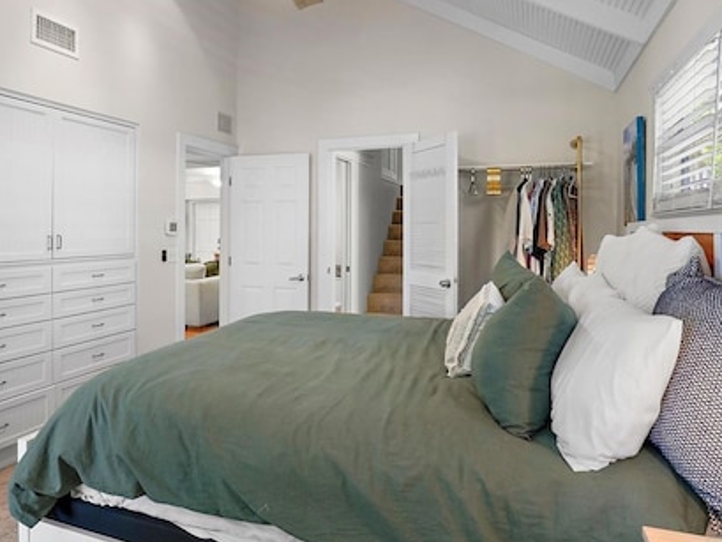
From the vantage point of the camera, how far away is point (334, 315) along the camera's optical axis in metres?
3.03

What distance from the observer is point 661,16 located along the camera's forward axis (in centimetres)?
250

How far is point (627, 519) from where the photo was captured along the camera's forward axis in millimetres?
1141

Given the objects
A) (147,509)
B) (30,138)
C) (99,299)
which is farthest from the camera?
(99,299)

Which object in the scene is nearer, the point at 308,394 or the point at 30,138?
the point at 308,394

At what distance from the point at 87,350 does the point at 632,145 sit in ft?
12.0

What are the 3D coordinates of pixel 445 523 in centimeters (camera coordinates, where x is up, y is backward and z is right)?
(-57, -122, 19)

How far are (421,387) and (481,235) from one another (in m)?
2.80

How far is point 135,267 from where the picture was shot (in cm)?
357

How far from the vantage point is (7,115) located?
258 centimetres

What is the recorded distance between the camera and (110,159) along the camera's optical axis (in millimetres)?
3305

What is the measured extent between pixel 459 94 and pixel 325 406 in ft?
11.4

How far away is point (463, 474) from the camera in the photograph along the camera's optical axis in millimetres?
1242

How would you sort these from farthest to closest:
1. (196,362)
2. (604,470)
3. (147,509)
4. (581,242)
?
1. (581,242)
2. (196,362)
3. (147,509)
4. (604,470)

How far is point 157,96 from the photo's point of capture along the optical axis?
373 centimetres

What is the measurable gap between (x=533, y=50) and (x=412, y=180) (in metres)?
1.34

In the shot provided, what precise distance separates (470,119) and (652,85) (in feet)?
5.35

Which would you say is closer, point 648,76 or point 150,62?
point 648,76

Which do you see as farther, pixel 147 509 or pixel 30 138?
pixel 30 138

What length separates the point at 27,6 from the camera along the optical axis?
2.64 meters

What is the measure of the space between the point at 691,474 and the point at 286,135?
164 inches

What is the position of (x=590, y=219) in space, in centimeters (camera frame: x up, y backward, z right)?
(40, -408, 172)

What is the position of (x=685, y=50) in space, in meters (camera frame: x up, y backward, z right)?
(0.92, -2.21, 1.32)
